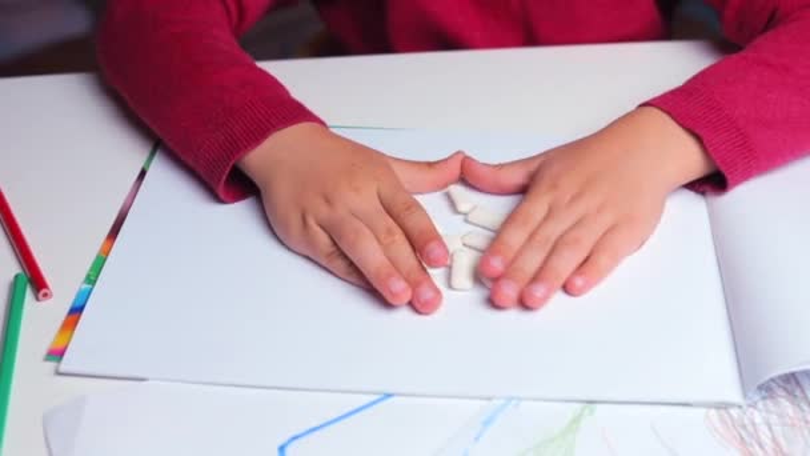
From the spot at pixel (676, 54), how far is the white sheet of paper located at (359, 343), in cm? Number only.
Answer:
29.0
Could you estimate how far the white sheet of paper located at (359, 343) is from the camera, in cm? Number only.
Answer:
58.8
Is the spot at pixel (267, 282) more remote from the camera than the spot at pixel (347, 90)? (Y/N)
Answer:
N
How far does the camera sit from the spot at pixel (676, 54), in cm? Number only.
Answer:
76.1
The spot at pixel (347, 90) is how far from the spot at pixel (229, 391), in cm? Number only.
Answer:
23.5
How far into the scene is the spot at pixel (229, 391), counting from the camera, in cm? Number only.
Answer:
57.9
